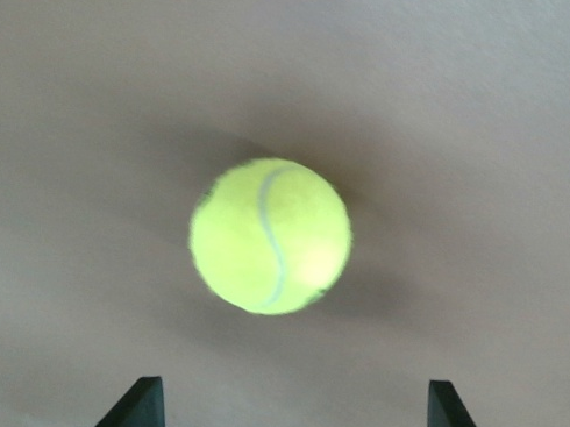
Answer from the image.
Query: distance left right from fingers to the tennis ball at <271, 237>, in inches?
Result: For the tennis ball at <271, 237>: 0.4 in left.
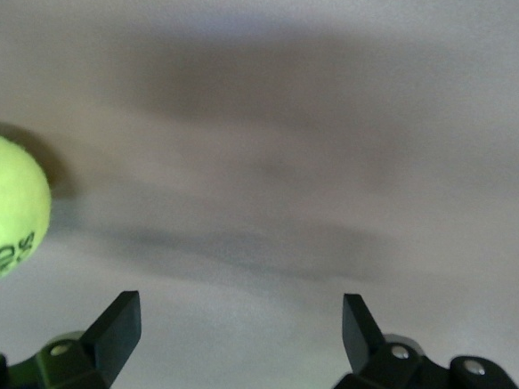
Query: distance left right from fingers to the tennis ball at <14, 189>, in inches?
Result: For the tennis ball at <14, 189>: 3.8 in left.
